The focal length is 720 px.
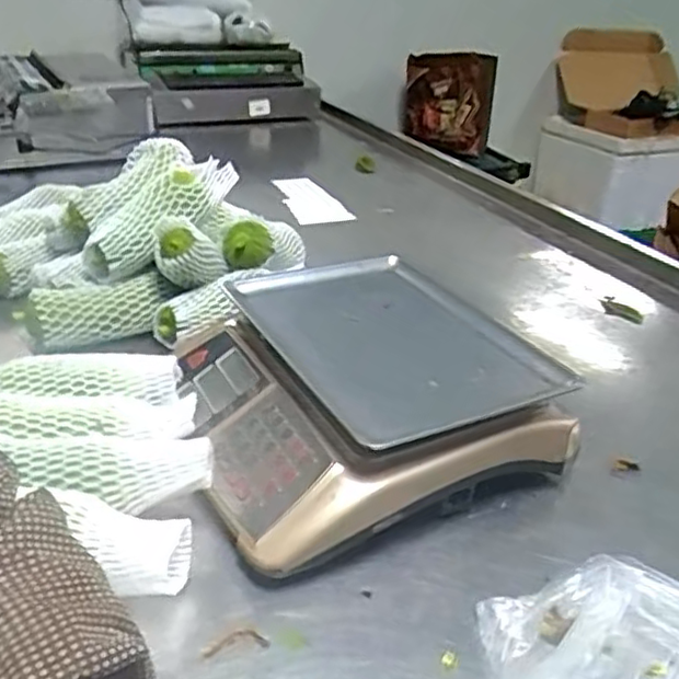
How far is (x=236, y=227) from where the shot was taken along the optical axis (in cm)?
91.7

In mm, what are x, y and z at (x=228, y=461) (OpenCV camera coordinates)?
(-102, 112, 655)

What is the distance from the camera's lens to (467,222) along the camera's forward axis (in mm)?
1410

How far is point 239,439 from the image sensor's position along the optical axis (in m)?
0.678

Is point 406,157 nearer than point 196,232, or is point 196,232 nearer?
point 196,232

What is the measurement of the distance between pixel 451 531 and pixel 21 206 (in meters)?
0.816

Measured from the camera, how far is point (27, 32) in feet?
5.539

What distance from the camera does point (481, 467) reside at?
2.130ft

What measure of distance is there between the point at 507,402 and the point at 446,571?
0.154 metres

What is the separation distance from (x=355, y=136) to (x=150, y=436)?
1.230 meters

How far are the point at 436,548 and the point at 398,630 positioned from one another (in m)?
0.097

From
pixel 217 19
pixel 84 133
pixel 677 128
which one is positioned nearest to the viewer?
pixel 84 133

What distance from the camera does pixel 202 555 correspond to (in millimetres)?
622

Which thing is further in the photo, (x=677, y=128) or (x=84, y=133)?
(x=677, y=128)

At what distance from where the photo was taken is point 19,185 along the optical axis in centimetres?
139.6

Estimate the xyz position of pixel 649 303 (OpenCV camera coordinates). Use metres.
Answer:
(0.444, -0.051, 1.026)

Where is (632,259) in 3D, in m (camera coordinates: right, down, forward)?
(0.459, -0.126, 1.124)

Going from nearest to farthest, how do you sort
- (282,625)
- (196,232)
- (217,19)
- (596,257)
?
(282,625)
(196,232)
(596,257)
(217,19)

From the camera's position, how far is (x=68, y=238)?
3.169ft

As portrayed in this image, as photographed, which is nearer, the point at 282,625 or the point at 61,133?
the point at 282,625

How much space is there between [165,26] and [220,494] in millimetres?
1423

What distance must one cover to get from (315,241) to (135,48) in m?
0.780

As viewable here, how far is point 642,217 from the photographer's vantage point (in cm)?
246.9
